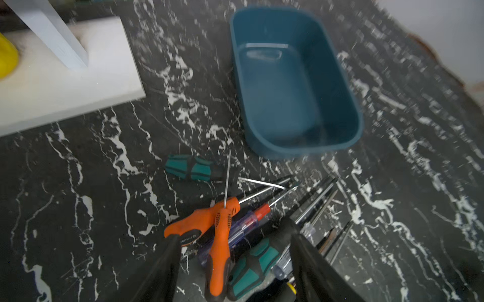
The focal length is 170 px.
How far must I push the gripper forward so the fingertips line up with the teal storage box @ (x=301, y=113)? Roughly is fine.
Around 23 cm to go.

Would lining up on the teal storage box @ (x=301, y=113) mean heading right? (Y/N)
Y

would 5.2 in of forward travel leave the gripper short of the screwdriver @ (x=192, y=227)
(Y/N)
N

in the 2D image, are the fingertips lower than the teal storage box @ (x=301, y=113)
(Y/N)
Y.

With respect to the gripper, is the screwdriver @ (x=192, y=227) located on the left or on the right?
Confirmed: left.

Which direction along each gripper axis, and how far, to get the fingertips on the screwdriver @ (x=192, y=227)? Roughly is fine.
Move 5 cm left, 7 cm down and 7 cm forward.

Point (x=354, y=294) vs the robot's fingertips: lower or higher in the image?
Point (x=354, y=294) is lower in the image.

